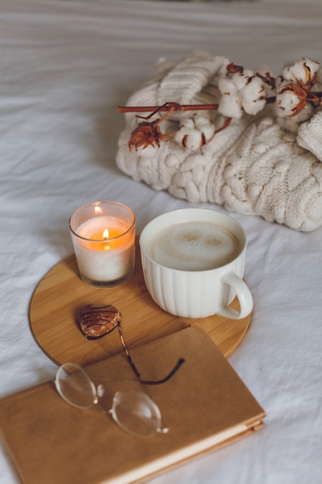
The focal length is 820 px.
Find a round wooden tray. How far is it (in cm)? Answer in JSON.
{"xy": [123, 298], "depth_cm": 95.4}
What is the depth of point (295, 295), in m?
0.965
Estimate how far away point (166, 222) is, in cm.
94.9
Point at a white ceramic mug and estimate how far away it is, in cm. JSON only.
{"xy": [195, 264], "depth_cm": 89.3}
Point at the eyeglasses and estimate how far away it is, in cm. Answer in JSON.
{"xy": [123, 403], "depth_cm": 79.2}
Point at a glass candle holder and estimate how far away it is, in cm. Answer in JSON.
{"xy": [103, 243], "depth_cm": 94.7}
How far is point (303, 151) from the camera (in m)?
1.035
